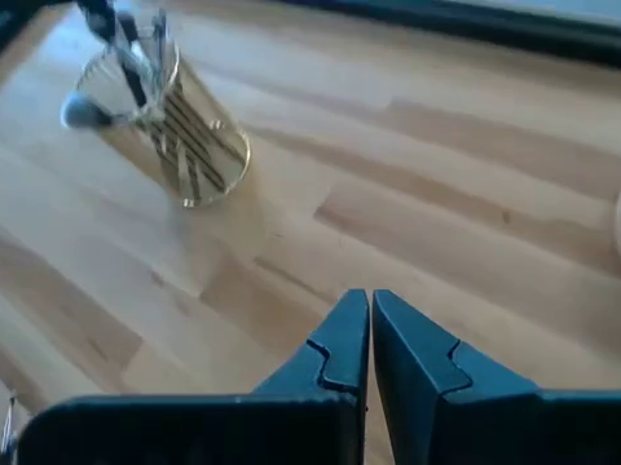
What's the distance from my viewpoint to the cup located at 172,123? In mm, please. The depth is 275 mm.
Report the depth value at the spot at 364,220. In mm, please. Roughly 289 mm.
What's the distance to the spot at 100,335 from the camera position? In mm, please. About 322 mm.
Which one is deeper in the image, the spot at 542,296 or the spot at 281,146? Looks like the spot at 281,146.
closest to cam between the spot at 617,202 and the spot at 426,124? the spot at 617,202
